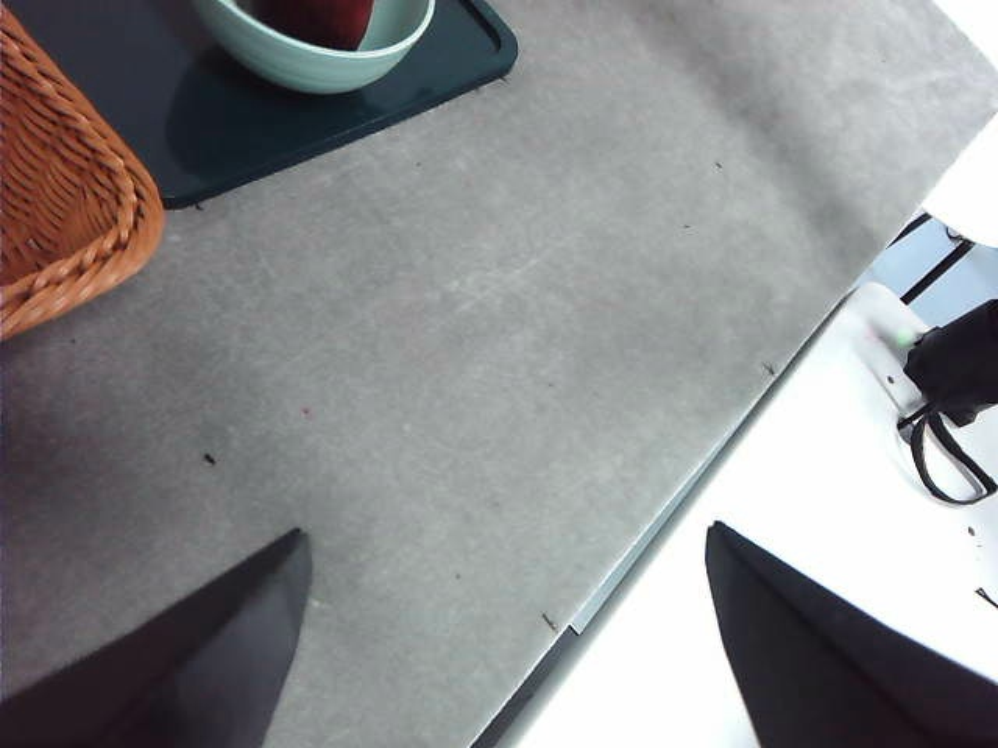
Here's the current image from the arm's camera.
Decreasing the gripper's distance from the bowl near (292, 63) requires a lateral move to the left.
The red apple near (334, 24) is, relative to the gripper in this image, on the left.
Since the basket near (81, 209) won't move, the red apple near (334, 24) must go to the left in the image to meet it.
